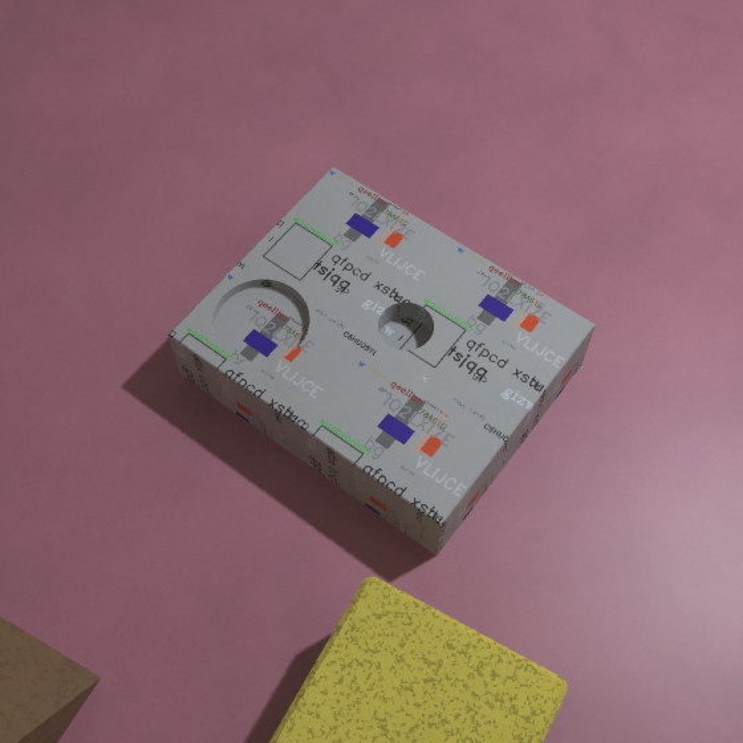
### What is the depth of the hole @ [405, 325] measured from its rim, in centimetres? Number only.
1.1

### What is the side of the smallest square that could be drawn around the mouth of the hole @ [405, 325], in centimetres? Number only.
2.1

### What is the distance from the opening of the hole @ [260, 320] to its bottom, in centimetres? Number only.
0.5

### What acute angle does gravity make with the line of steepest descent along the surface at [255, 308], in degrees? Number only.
90

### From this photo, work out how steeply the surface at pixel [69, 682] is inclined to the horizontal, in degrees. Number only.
47

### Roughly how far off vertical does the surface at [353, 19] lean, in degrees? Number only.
90

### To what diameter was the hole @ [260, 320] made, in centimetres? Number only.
3.7

